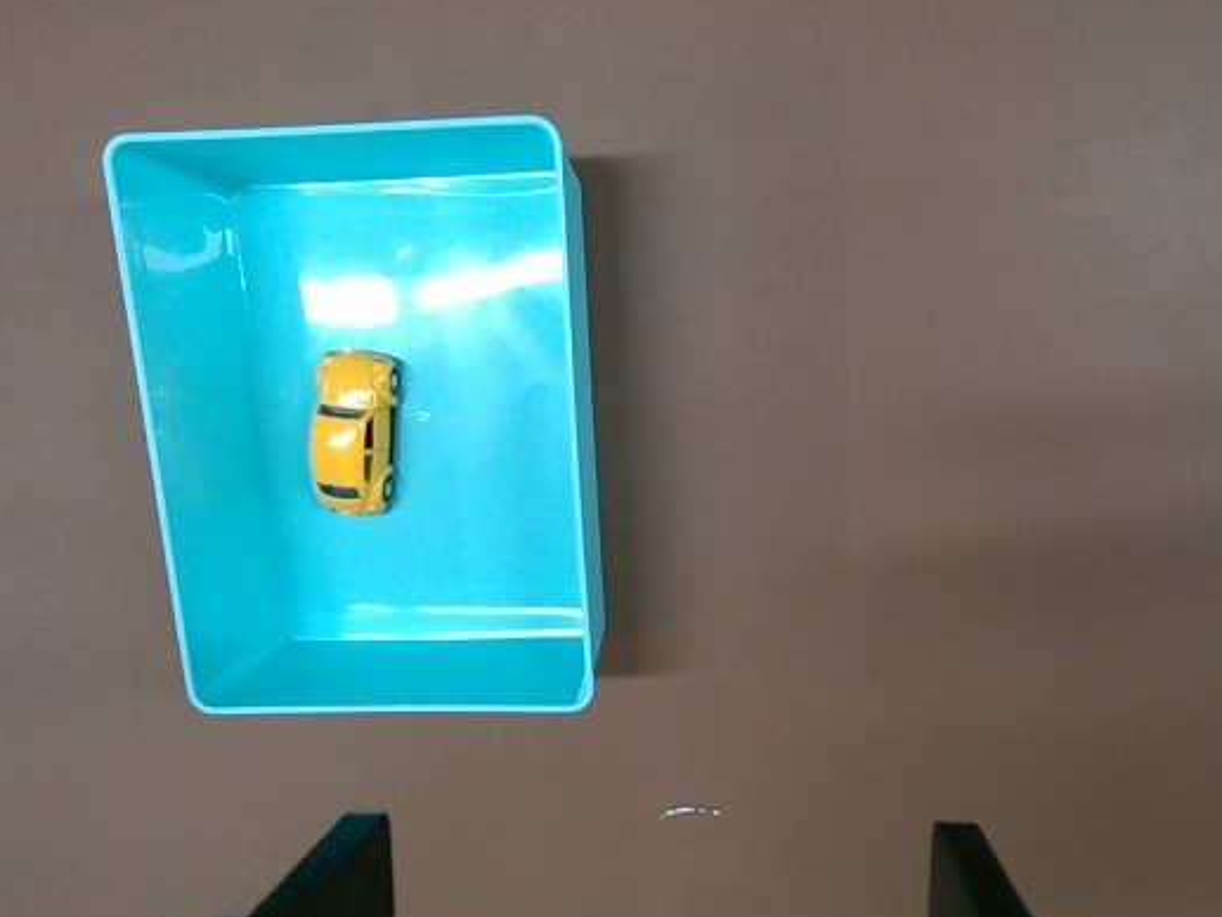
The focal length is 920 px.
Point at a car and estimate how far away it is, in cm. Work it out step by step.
Pixel: (360, 381)
Edges: (348, 513), (359, 350)
Size in the image = sqrt((359 - 348)^2 + (513 - 350)^2) = 163 px
Real size ≈ 10.3 cm
Depth = focal length * real size / size in the image = 920 * 10.3 / 163 = 58.1 cm
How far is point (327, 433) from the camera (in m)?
0.57
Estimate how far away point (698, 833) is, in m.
0.65
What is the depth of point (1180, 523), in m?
0.59
